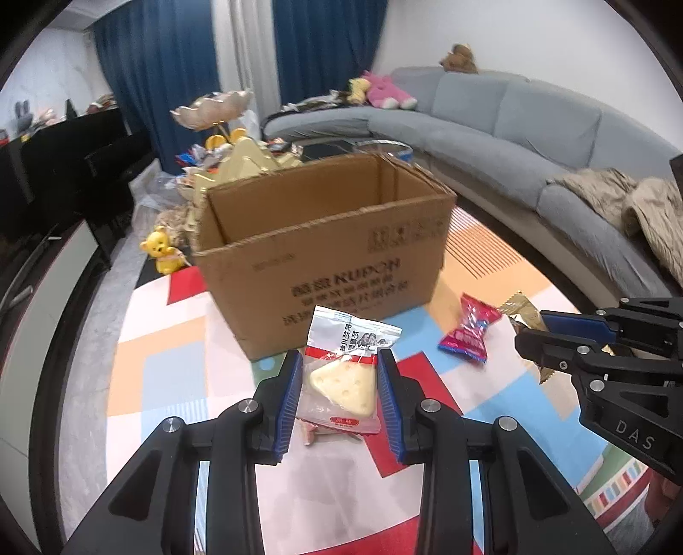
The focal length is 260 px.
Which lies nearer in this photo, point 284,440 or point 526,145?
point 284,440

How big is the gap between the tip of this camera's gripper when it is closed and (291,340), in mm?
149

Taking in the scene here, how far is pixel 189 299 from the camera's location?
35.9 centimetres

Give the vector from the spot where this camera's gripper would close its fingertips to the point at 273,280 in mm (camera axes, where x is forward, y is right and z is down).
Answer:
(76, -52, -43)

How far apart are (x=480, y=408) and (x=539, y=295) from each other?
0.218 m

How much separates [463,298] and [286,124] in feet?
6.091

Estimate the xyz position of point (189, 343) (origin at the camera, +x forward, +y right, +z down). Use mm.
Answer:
(300, -195, 69)

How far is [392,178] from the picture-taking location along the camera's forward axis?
0.312 meters

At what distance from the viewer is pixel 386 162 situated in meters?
0.307

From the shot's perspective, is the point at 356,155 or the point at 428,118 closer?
the point at 356,155

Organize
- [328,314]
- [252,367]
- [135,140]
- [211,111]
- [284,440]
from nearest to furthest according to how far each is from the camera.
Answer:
1. [284,440]
2. [328,314]
3. [252,367]
4. [211,111]
5. [135,140]

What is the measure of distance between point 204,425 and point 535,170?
44.48 inches

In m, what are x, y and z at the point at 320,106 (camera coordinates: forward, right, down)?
(1.718, -0.144, -1.462)

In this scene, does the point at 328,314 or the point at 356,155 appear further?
the point at 356,155

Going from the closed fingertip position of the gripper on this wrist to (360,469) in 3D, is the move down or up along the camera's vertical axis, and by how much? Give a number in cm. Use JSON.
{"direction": "down", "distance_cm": 12.1}

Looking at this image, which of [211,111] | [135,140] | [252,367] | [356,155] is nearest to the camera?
[252,367]

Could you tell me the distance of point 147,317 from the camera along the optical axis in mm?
337

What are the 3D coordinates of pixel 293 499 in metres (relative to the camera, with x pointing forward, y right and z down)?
(0.171, -0.038, 0.180)

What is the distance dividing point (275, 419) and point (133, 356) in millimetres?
351

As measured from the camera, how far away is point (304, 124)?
157.8 centimetres

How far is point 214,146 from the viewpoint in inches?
40.69

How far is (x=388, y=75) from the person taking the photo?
2.062m

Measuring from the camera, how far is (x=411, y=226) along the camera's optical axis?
0.217 m

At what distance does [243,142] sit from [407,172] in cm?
21.6

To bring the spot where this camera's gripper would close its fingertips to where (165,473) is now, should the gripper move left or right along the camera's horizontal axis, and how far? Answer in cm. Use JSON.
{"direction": "left", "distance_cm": 4.5}

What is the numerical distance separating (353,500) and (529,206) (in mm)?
1021

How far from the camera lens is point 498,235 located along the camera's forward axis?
42.95 inches
